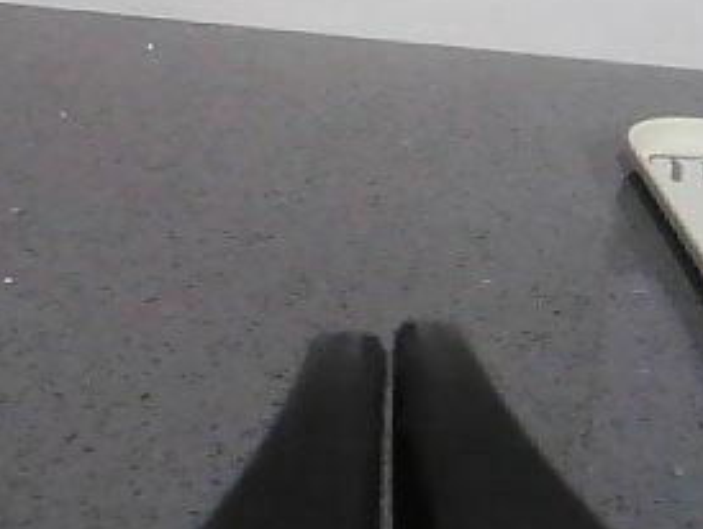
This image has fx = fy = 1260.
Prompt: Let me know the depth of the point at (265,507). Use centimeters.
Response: 8.8cm.

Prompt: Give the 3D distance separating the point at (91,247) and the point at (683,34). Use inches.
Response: Somewhere around 15.5in.

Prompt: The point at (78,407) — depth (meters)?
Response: 0.342m.

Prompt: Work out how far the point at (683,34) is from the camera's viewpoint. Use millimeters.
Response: 686mm, roughly.

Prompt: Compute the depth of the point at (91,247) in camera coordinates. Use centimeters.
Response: 42.5cm or so.

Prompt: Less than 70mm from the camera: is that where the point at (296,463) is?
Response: No

